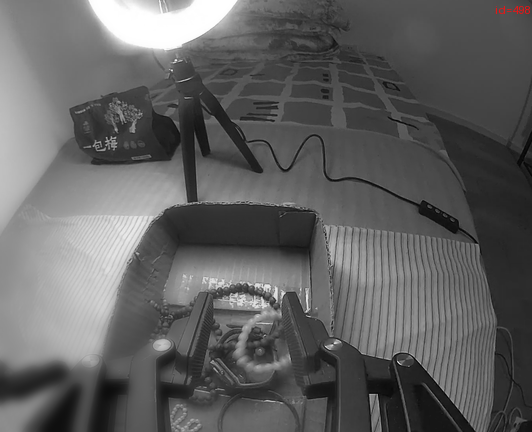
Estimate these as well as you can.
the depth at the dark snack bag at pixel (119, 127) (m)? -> Close to 0.370 meters.
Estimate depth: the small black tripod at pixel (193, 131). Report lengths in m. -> The depth is 0.283 meters.
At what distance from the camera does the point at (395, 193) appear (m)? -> 0.321 meters from the camera.
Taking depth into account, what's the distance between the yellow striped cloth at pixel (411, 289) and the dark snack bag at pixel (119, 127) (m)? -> Close to 0.509 meters.
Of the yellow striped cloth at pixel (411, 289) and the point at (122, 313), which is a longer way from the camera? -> That would be the yellow striped cloth at pixel (411, 289).
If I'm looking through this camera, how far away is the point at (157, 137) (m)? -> The camera is 0.370 meters from the point at (157, 137).
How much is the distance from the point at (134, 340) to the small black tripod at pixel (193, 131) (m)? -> Just about 0.245 meters.
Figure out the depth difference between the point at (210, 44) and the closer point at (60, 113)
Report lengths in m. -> Approximately 0.343 meters.
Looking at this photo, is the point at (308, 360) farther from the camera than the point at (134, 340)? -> No
